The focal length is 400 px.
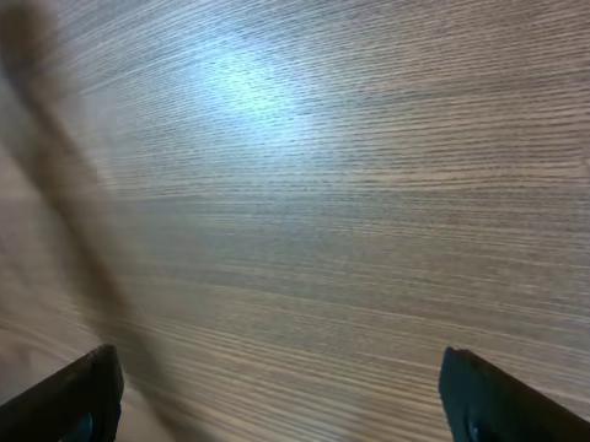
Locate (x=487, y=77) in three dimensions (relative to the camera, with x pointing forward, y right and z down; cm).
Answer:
(20.2, 9.8, -7.3)

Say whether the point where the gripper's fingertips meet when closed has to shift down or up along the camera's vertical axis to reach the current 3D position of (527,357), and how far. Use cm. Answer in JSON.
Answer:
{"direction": "down", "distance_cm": 4.5}

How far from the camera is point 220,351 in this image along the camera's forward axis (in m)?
0.368

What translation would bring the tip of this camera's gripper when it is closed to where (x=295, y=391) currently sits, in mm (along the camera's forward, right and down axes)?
(239, 2, 108)

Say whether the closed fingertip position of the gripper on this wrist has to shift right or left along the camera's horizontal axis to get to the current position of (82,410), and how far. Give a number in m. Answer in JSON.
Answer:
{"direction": "left", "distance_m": 0.039}

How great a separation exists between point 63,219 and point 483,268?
0.429m

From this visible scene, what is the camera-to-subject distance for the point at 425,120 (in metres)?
0.223

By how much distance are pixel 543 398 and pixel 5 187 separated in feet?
1.955

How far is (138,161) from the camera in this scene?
0.354 meters

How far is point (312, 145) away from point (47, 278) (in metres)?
0.427

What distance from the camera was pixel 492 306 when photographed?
0.765 ft

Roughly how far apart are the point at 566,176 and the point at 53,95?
1.429 ft

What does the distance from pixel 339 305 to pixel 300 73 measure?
0.161m

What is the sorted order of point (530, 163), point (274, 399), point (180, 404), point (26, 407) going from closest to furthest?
point (26, 407)
point (530, 163)
point (274, 399)
point (180, 404)

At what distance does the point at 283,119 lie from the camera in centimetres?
26.8

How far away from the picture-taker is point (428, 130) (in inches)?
8.81

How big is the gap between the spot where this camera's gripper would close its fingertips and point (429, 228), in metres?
0.168

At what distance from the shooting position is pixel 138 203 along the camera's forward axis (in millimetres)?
370

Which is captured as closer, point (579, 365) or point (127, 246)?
point (579, 365)

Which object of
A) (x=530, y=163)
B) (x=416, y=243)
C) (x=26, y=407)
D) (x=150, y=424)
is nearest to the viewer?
(x=26, y=407)

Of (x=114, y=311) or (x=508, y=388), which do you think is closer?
(x=508, y=388)

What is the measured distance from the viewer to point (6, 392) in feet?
2.314

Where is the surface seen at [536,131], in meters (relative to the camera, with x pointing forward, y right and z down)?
(0.198, 0.120, -0.044)

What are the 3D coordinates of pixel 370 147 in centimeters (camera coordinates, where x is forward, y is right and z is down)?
(24.3, 4.6, -4.5)

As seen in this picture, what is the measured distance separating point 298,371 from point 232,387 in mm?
85

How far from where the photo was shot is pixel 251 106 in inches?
10.97

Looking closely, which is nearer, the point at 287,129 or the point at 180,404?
the point at 287,129
